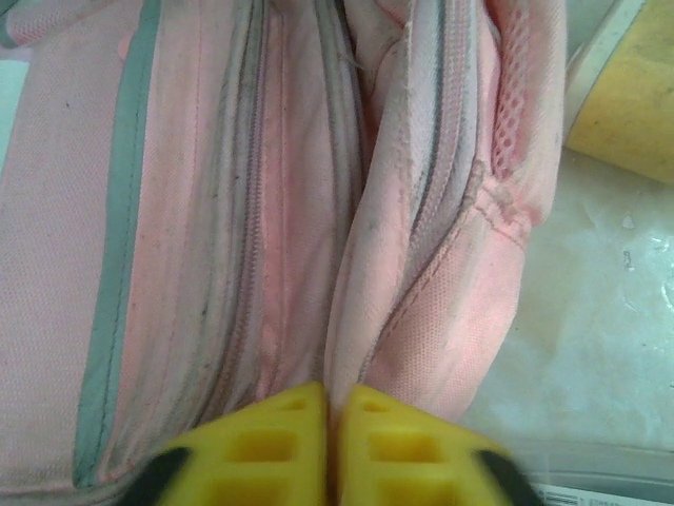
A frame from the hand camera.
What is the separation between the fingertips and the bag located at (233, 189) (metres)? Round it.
0.09 m

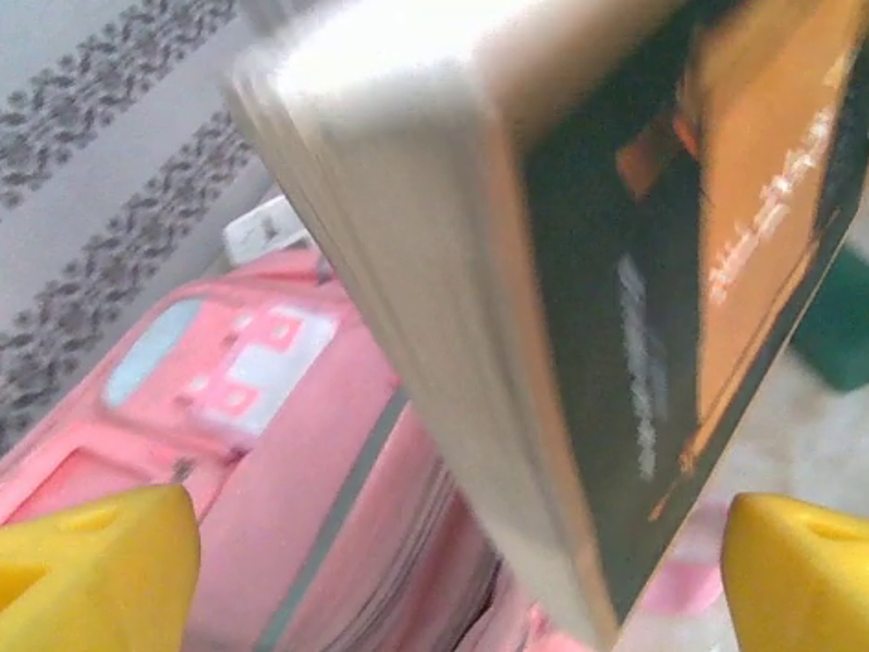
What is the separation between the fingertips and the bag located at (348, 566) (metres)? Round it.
0.29 m

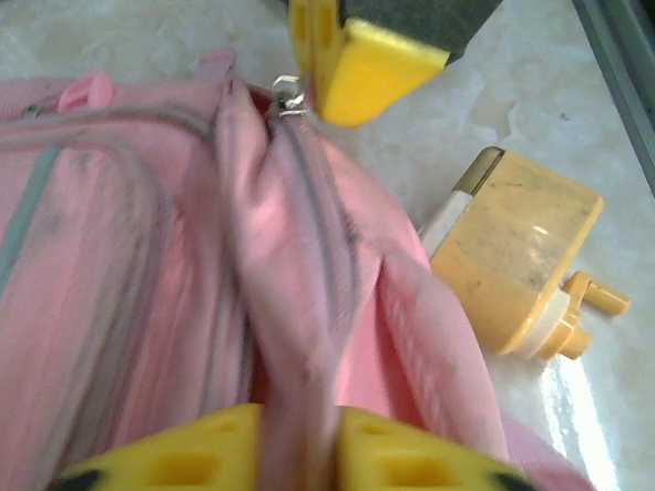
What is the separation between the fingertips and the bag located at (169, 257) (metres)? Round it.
0.07 m

